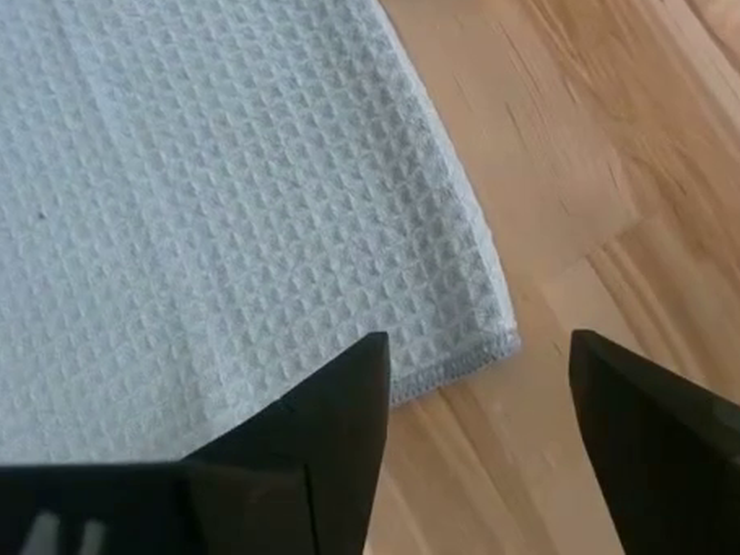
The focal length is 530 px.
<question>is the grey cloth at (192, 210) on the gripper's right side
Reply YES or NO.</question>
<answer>NO</answer>
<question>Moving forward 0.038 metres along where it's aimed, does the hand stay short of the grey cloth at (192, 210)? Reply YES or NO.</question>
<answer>YES</answer>
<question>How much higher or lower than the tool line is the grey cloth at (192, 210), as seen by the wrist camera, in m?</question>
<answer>up 0.010 metres</answer>
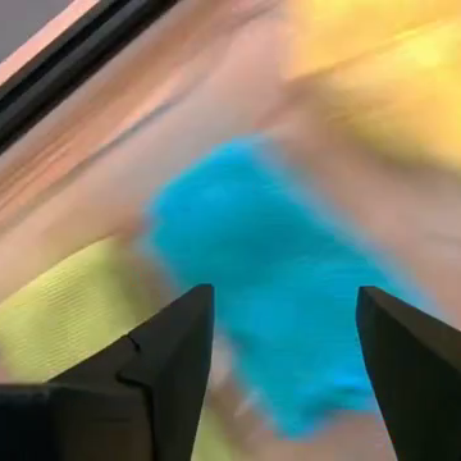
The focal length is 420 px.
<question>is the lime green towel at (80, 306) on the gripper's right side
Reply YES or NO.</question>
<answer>NO</answer>
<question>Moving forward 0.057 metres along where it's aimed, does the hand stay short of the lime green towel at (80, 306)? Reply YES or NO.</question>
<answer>YES</answer>
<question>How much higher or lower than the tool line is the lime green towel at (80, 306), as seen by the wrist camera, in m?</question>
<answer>down 0.075 metres</answer>
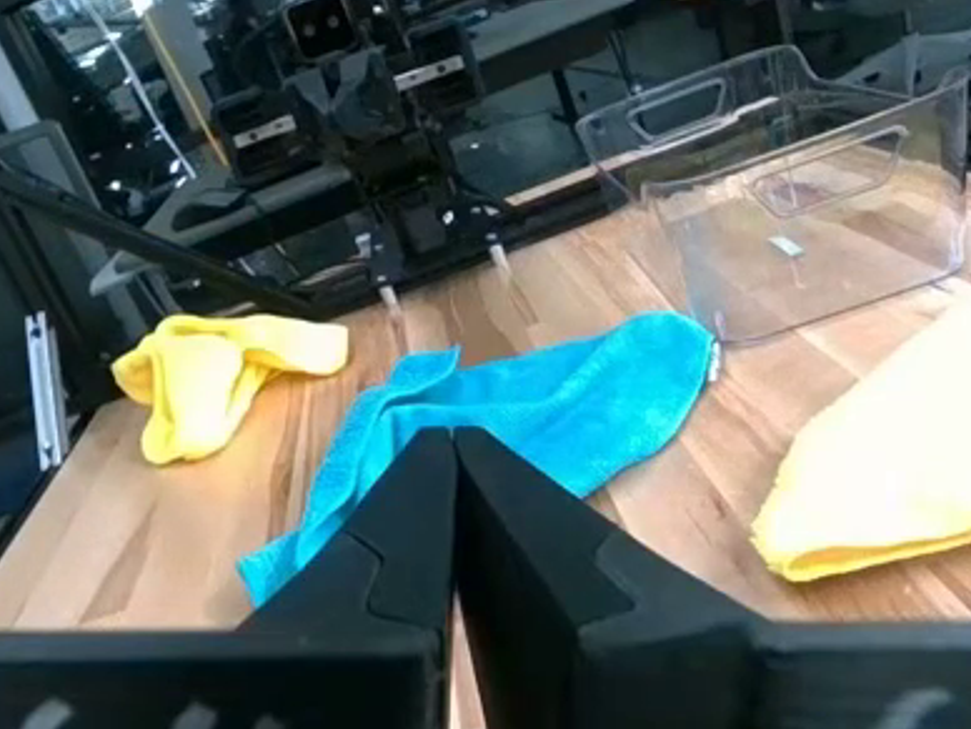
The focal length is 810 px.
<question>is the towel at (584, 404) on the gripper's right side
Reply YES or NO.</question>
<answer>YES</answer>
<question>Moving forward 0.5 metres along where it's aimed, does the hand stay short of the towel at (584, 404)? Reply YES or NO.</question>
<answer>NO</answer>
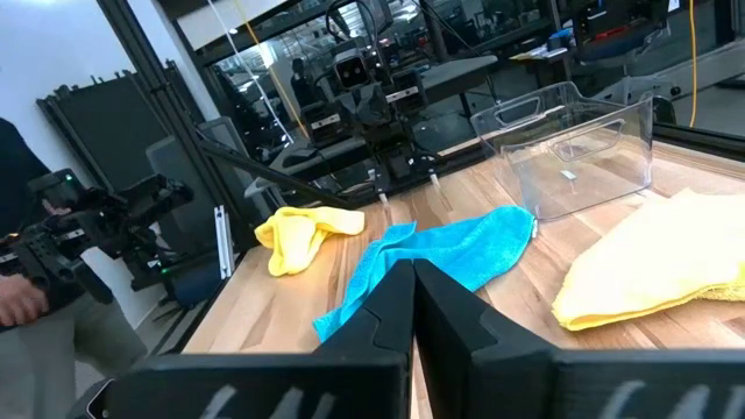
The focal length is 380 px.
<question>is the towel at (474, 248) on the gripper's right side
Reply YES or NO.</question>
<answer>YES</answer>
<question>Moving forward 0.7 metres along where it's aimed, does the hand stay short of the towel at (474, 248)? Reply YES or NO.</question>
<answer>NO</answer>
